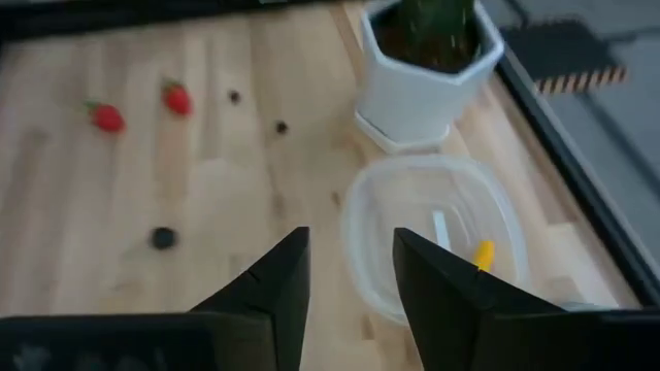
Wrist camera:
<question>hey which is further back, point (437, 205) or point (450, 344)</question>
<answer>Point (437, 205) is farther.</answer>
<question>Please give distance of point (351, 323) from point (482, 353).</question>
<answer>Somewhere around 29.1 centimetres.</answer>
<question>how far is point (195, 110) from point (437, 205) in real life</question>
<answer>Somewhere around 33.8 centimetres.</answer>
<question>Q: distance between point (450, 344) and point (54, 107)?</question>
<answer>Somewhere around 57.6 centimetres.</answer>
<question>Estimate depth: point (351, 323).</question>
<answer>Its depth is about 33.1 centimetres.</answer>
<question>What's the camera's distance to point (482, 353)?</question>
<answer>The depth is 6.0 centimetres.</answer>
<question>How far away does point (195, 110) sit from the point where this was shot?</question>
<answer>About 45.9 centimetres from the camera.</answer>
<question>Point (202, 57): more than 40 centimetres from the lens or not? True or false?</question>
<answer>True</answer>
